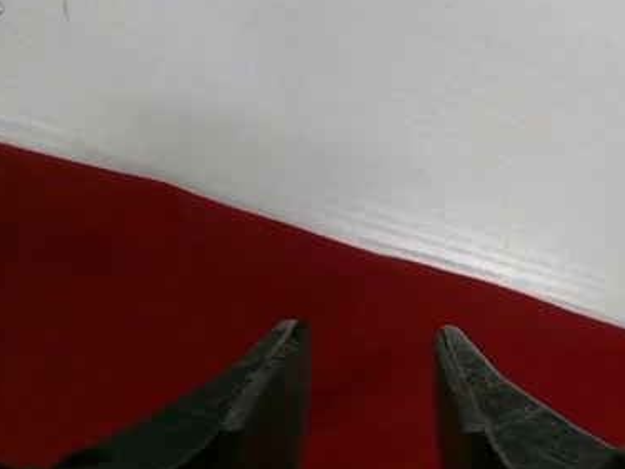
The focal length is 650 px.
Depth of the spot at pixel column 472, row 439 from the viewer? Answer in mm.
77
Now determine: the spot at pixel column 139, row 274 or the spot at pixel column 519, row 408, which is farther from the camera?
spot at pixel column 139, row 274
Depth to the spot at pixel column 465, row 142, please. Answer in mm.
256
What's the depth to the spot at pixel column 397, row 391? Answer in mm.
249
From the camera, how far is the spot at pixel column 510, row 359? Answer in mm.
261
